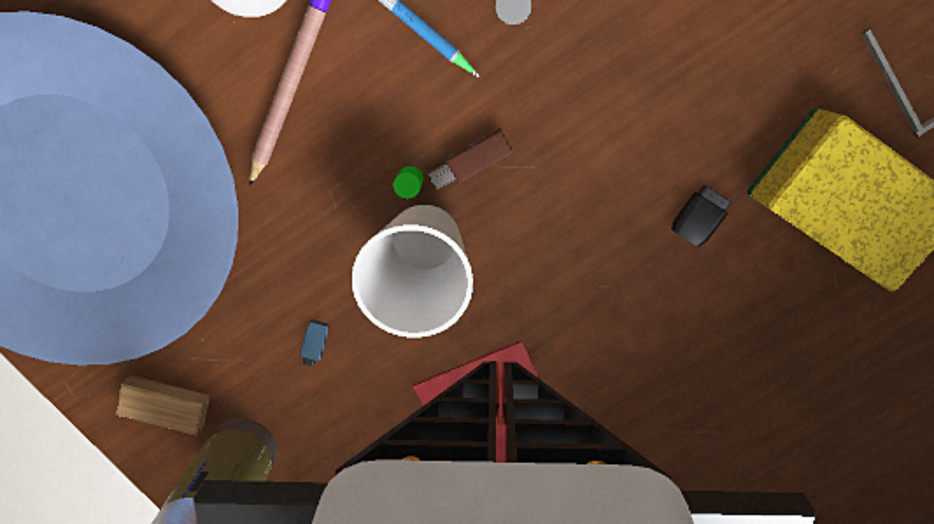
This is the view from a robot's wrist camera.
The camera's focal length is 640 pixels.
forward distance from the fingertips along the approach axis to the cup at [414, 274] = 10.0 inches
Euclidean distance to the plug at [472, 158] from fingertips = 10.2 inches
gripper approach distance the plug at [701, 216] = 10.3 inches
